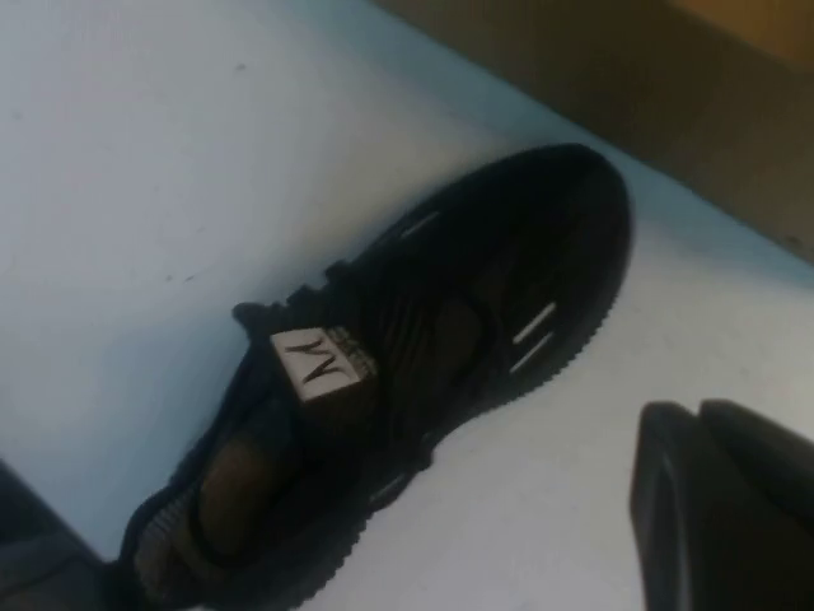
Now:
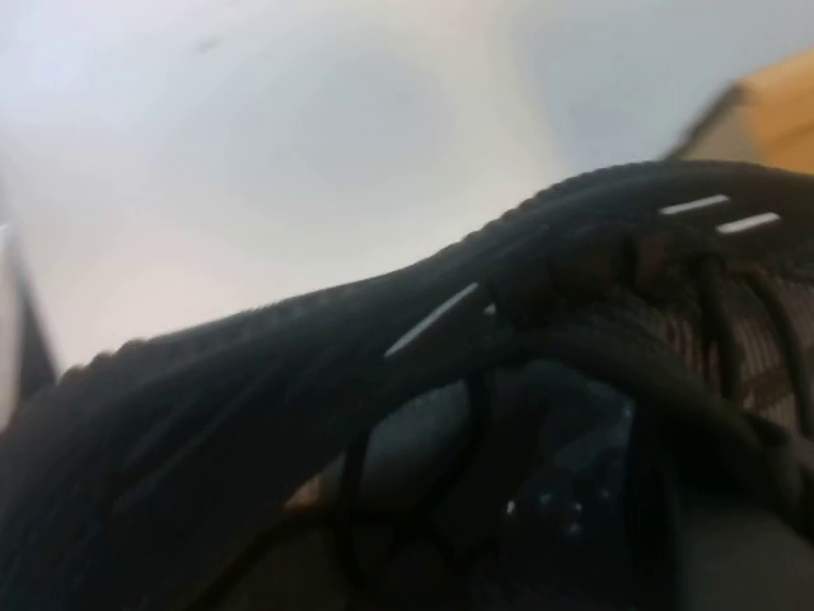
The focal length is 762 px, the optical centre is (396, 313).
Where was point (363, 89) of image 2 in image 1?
out of view
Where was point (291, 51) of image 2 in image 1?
out of view
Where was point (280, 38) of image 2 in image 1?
out of view
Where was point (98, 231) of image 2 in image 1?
out of view
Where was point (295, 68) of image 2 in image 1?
out of view
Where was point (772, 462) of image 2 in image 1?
on the gripper
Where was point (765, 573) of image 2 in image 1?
on the gripper
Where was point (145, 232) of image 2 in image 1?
out of view
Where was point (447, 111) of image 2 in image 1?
out of view
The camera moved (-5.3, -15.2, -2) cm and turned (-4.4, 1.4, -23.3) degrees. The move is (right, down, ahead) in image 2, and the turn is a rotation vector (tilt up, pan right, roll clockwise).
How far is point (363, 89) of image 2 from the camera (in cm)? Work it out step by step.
Same point in image 1: out of view, so can't triangulate
Depth ≈ 43.2 cm
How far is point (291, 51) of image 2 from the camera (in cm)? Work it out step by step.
Same point in image 1: out of view, so can't triangulate
Depth ≈ 43.7 cm
